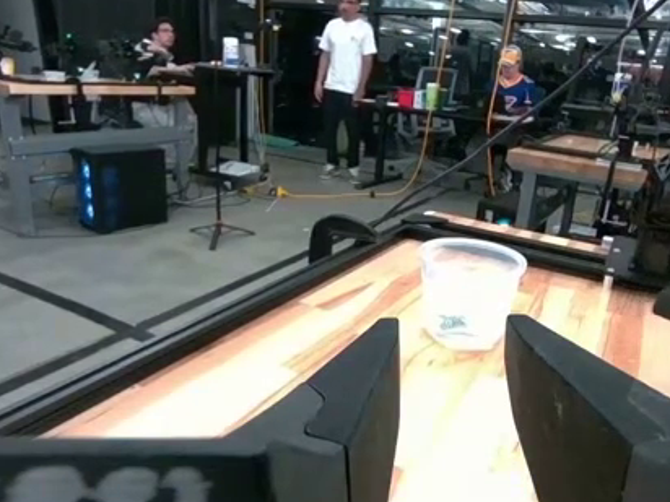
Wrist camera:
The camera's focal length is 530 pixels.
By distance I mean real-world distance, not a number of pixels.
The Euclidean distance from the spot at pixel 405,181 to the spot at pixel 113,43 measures eight feet.
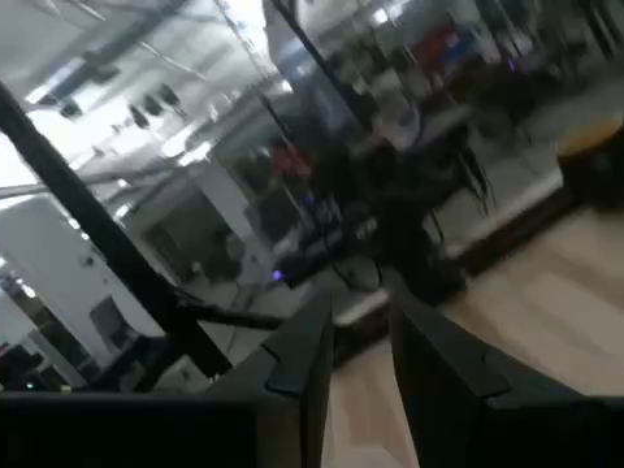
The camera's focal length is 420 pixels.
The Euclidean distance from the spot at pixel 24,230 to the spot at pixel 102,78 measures six feet.
